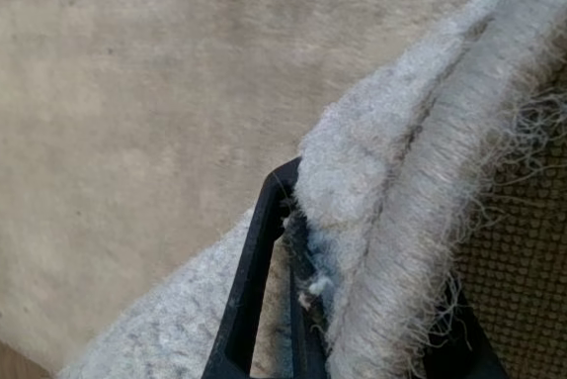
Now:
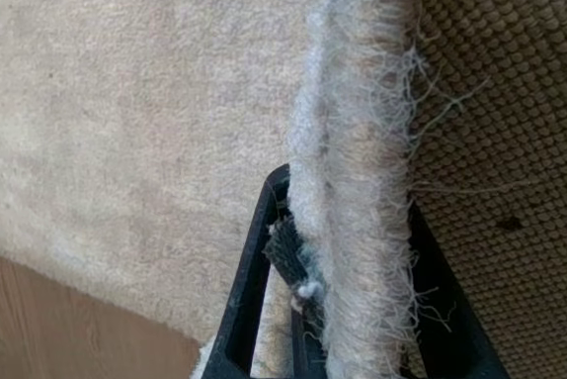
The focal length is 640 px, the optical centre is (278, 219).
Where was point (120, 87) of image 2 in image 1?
[143, 241]
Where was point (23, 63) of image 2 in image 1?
[52, 195]
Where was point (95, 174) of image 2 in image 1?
[114, 307]
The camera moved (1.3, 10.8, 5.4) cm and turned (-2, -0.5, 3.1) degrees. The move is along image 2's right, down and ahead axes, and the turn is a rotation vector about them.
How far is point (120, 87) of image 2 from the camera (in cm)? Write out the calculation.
Match in image 1: (143, 241)
Lens distortion: small
Corrected for the turn = (143, 241) rotated by (2, 0.5, -3.1) degrees = (150, 226)
Disparity in y = 226 - 87 = 139 px
Pixels from centre = 226 - 219 = 7 px
Depth = (focal length * move down - pixels from centre * move ahead) / disparity = (640 * 10.8 - 7 * 5.4) / 139 = (6912 - 37.8) / 139 = 6874.2 / 139 = 49.5 cm
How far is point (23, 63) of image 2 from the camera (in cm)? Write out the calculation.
Match in image 1: (52, 195)
Lens distortion: small
Corrected for the turn = (52, 195) rotated by (2, 0.5, -3.1) degrees = (56, 185)
Disparity in y = 185 - 63 = 122 px
Pixels from centre = 185 - 219 = -34 px
Depth = (focal length * move down - pixels from centre * move ahead) / disparity = (640 * 10.8 - (-34) * 5.4) / 122 = (6912 - (-183.6)) / 122 = 7095.6 / 122 = 58.2 cm
